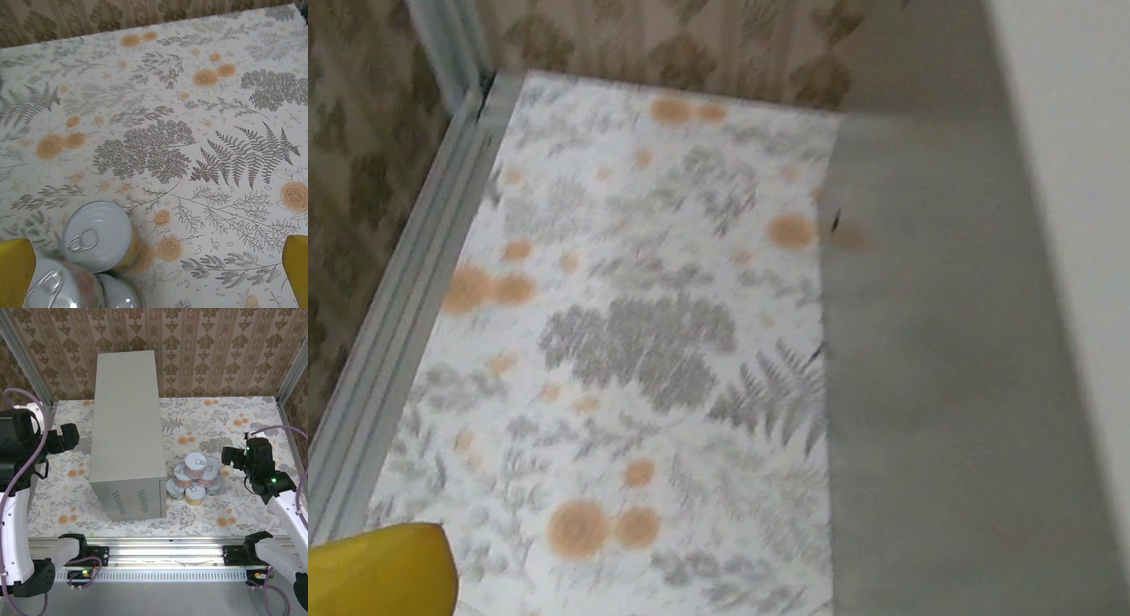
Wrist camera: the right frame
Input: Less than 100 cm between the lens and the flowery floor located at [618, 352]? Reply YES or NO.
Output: YES
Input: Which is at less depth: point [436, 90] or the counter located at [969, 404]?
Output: The counter located at [969, 404]
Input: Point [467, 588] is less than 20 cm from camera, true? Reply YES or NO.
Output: NO
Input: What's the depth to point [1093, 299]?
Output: 18.4 cm
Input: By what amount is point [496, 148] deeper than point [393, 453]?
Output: 15.8 cm
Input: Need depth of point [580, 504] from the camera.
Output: 49.6 cm
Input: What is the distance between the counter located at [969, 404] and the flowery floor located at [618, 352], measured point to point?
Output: 35.3 cm
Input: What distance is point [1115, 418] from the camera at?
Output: 16.7 cm
